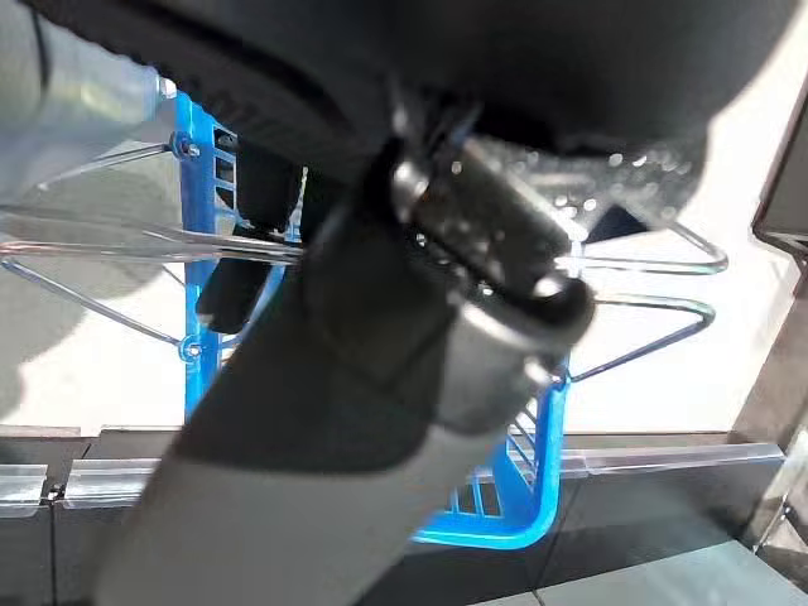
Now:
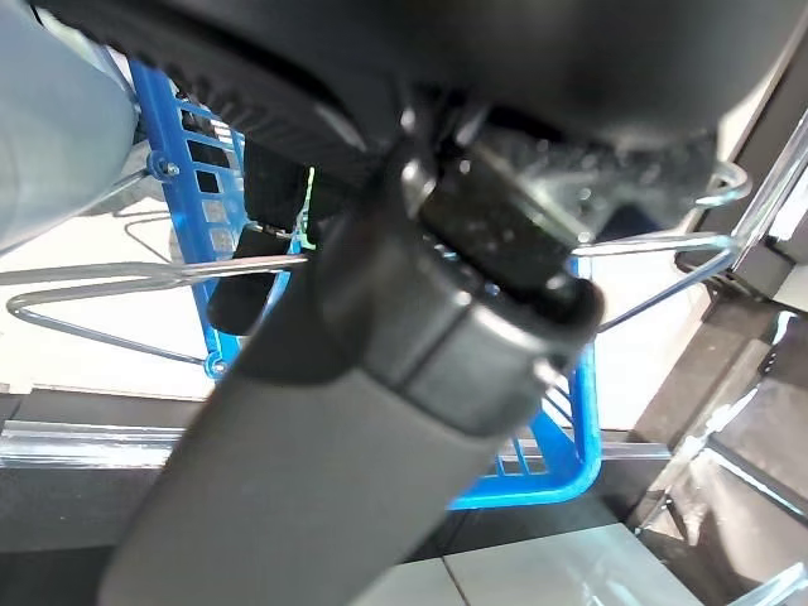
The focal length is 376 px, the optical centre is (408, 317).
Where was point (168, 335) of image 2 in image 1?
[151, 360]
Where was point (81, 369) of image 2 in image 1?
[64, 406]
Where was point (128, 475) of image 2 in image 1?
[105, 519]
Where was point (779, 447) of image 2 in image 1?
out of view
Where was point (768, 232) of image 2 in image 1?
out of view
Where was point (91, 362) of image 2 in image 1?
[73, 398]
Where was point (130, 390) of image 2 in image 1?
[119, 425]
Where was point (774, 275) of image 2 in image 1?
out of view
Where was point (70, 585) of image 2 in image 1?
out of view
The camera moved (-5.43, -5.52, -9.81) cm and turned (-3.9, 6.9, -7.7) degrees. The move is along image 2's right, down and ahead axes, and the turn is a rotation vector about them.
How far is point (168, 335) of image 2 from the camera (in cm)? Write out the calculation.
In image 1: (151, 360)
Lens distortion: small
With the camera's turn undone = (151, 360) rotated by (3.9, -6.9, 7.7) degrees = (77, 296)
Parallax in x = 77 − 168 = -91 px
Pixels from centre = 77 − 408 = -331 px
Depth = (focal length × move right − pixels from centre × move ahead) ÷ parallax = (376 × (-5.43) − (-331) × (-9.81)) ÷ (-91) = (-2041.68 − 3247.11) ÷ (-91) = -5288.79 ÷ (-91) = 58.1 cm
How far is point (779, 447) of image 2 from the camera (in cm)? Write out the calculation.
In image 1: out of view, so can't triangulate
Estimated depth ≈ 117.1 cm
